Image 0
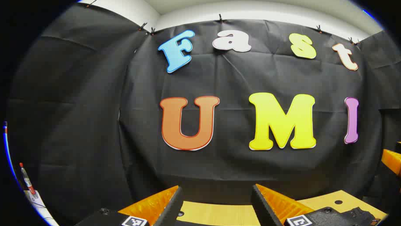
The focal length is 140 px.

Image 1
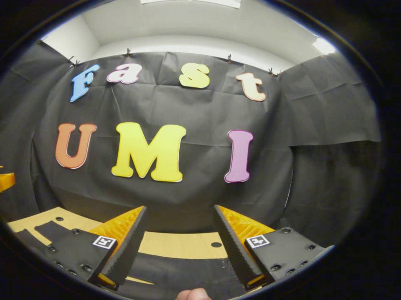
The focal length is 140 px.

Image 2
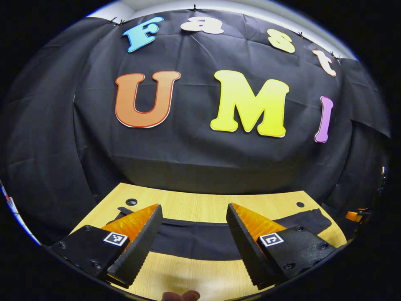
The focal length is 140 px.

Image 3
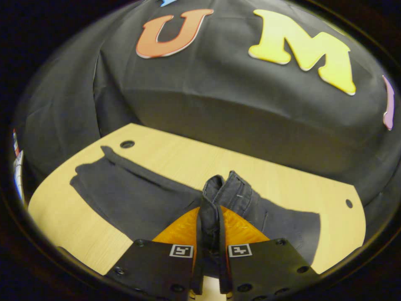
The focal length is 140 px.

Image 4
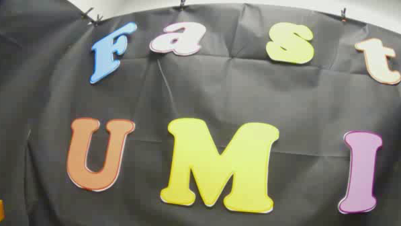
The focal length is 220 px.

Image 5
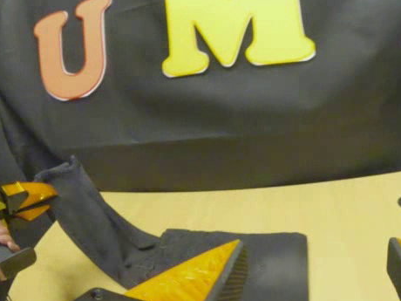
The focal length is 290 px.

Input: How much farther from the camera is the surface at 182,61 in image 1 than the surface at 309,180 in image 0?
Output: 309 millimeters
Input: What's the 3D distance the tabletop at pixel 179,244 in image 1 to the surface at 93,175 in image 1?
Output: approx. 593 millimeters
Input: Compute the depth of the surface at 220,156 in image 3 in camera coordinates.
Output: approx. 432 millimeters
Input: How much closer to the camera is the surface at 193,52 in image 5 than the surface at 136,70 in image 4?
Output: 177 millimeters
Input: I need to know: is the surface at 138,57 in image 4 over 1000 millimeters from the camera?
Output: no
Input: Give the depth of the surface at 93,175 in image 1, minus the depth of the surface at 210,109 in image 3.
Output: 105 millimeters
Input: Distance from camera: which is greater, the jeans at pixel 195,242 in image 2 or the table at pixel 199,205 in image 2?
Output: the table
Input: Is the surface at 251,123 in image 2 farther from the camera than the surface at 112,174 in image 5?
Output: no
